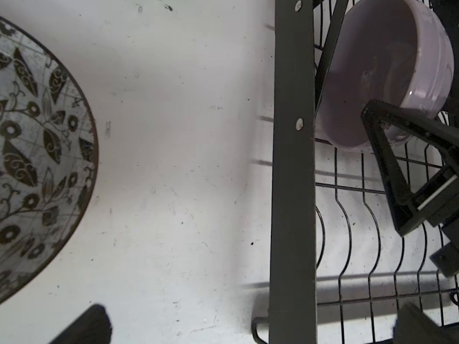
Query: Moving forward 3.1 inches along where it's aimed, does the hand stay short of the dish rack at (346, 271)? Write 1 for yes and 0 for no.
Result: 1
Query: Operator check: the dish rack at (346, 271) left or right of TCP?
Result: Right.
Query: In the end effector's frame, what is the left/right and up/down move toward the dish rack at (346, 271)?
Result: Right: 3.7 inches, then down: 5.3 inches.
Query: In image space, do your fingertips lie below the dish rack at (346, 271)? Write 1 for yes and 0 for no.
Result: 1.
